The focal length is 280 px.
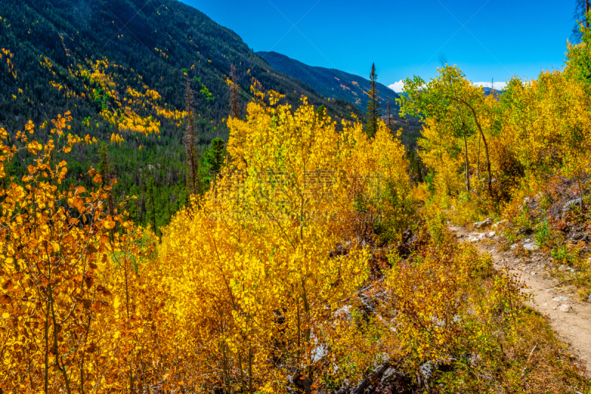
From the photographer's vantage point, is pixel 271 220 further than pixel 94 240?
Yes

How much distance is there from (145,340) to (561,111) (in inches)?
819

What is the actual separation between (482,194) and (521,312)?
10.1 metres

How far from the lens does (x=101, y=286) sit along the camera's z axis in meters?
2.63

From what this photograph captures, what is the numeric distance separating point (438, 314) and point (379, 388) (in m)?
2.45

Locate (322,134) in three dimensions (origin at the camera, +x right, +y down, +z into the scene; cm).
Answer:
(70, -162, 726)

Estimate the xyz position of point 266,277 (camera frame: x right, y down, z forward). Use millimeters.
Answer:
(-685, 1891, 6531)

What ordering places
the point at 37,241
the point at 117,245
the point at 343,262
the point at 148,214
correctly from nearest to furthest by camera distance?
the point at 37,241 → the point at 117,245 → the point at 343,262 → the point at 148,214

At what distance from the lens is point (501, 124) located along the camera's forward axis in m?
17.9

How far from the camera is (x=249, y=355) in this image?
7.80 meters

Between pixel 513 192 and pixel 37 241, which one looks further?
pixel 513 192

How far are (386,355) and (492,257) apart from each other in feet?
19.4

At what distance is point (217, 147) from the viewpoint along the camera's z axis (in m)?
30.6

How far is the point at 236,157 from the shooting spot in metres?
20.2

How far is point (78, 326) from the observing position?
9.37 feet

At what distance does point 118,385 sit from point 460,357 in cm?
751

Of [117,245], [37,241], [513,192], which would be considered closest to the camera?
[37,241]

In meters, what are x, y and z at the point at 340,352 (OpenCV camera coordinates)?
(1.16, 3.96, 7.09)

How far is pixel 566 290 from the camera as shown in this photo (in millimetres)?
7801

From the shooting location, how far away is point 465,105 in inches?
640

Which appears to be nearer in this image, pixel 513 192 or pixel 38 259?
pixel 38 259

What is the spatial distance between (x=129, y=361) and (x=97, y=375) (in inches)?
99.1

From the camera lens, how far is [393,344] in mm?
7914
